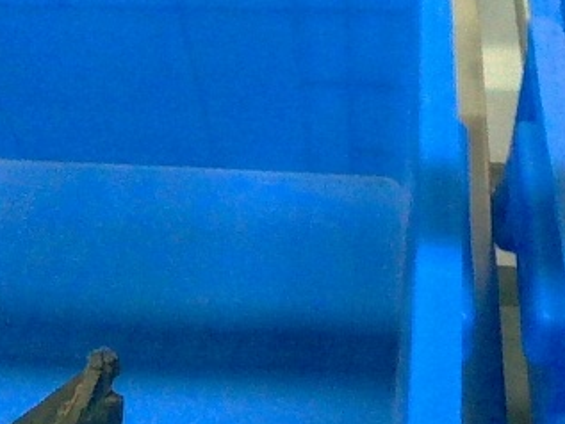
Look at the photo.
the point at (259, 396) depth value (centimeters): 38.3
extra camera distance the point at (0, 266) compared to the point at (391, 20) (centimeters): 8.2
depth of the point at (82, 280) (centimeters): 44.7
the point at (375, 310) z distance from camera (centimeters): 40.8
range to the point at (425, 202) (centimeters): 25.2
